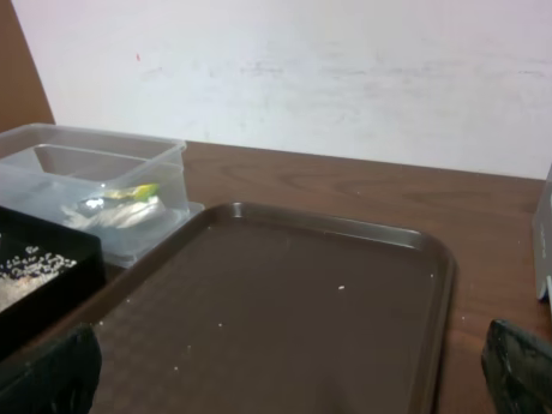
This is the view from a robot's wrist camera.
### Is the gap between the fingertips and the brown serving tray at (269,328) smaller than 430 mm?
Yes.

